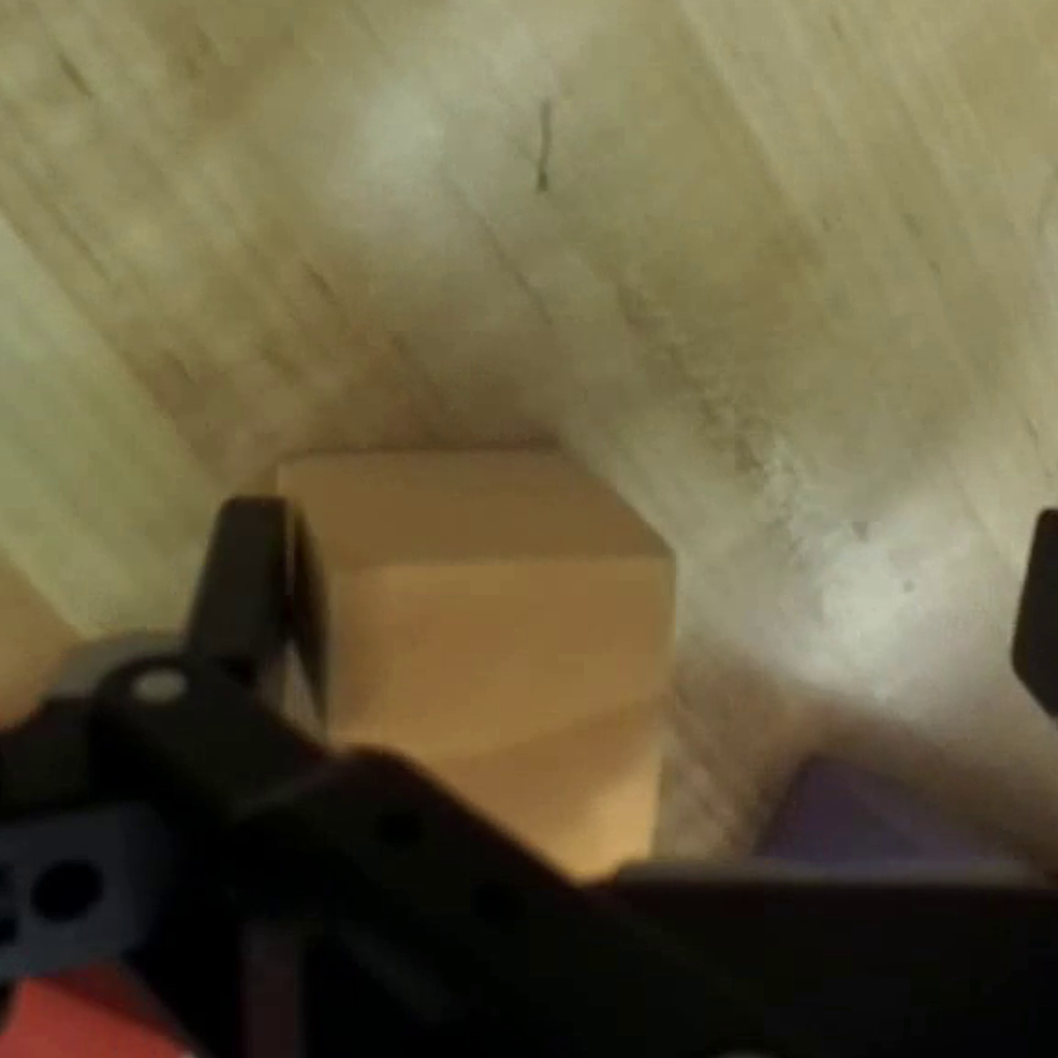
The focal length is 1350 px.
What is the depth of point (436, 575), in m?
0.13
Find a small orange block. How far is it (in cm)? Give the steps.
Location: (496, 662)
Endpoints: (328, 666), (666, 661)
Span in the image = √((666 - 328)² + (666 - 661)²) = 338 px
Actual span ≈ 3.6 cm
Depth = focal length × actual span / span in the image = 1350 × 3.6 / 338 = 14.4 cm
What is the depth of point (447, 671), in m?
0.14
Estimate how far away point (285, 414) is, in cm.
16.5
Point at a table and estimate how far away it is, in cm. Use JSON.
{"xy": [337, 146], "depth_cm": 15.8}
